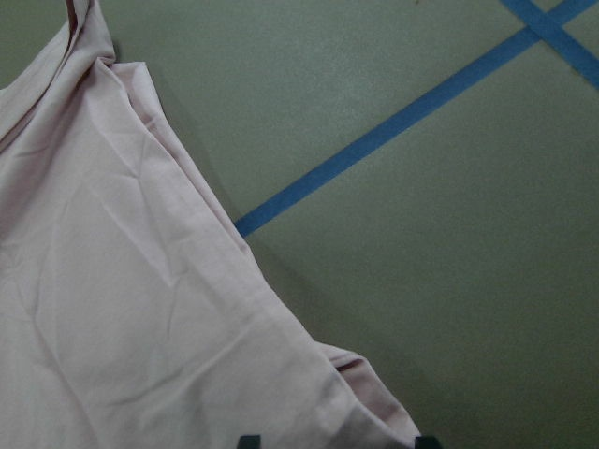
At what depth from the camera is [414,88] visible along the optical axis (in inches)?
8.29

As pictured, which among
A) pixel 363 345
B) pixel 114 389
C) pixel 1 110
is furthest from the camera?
pixel 1 110

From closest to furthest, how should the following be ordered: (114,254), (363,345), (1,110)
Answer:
(363,345) → (114,254) → (1,110)

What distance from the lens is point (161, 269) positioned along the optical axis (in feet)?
0.692

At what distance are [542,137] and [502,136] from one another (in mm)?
16

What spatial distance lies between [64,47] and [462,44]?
0.800ft

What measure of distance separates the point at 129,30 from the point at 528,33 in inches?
9.16

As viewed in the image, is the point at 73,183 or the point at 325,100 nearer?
the point at 325,100

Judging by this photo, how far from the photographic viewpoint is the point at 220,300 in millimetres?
193

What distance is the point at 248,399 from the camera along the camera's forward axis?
0.180 meters

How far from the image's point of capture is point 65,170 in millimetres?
255

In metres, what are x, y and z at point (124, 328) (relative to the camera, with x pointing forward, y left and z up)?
(0.211, 0.086, -0.052)

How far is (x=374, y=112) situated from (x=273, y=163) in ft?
0.183

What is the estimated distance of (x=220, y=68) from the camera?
0.248m

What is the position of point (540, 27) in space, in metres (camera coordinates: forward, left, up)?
(0.202, -0.112, 0.092)

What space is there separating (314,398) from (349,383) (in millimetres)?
16

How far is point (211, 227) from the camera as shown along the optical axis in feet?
0.671

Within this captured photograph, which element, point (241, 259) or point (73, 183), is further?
point (73, 183)

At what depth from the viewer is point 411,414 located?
0.551ft

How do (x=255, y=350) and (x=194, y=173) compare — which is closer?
(x=255, y=350)

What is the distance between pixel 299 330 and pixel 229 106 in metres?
0.129

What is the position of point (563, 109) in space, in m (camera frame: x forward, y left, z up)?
(0.188, -0.114, 0.049)

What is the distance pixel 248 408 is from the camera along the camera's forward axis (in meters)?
0.179
